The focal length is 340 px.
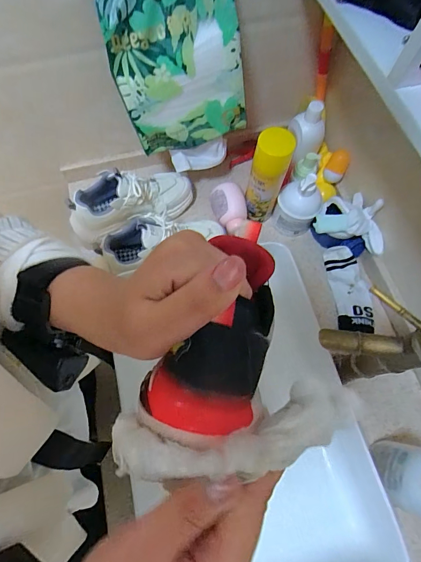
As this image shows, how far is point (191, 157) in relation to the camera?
0.668m

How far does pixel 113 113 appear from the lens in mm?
653

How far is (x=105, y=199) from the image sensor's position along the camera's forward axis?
699 millimetres

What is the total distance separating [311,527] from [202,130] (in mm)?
647

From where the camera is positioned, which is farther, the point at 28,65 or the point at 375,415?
the point at 375,415

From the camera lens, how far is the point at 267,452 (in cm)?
17.4

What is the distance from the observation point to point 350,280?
0.666 m

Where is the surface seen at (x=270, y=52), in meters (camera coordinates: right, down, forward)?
(0.110, -0.418, 0.591)

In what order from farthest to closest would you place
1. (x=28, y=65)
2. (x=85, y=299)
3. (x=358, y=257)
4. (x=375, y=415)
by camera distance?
(x=358, y=257) > (x=375, y=415) > (x=28, y=65) > (x=85, y=299)

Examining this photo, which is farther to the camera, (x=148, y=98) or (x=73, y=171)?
(x=73, y=171)

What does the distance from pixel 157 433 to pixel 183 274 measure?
87 mm

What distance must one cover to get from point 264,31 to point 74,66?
1.081ft

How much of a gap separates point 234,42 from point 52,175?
1.597 feet

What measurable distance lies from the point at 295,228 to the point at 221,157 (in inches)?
8.25

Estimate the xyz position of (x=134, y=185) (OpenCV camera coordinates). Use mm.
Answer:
(-144, -181, 615)

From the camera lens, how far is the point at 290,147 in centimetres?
53.4

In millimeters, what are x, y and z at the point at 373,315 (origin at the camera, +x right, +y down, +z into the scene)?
(308, 63, 661)

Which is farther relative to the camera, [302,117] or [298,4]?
[302,117]

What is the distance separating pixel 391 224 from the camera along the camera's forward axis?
621 mm

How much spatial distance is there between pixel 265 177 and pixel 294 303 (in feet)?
0.774

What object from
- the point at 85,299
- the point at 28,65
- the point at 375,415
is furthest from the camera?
the point at 375,415

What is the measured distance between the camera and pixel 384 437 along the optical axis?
0.596 metres

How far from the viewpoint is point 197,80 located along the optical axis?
20.02 inches
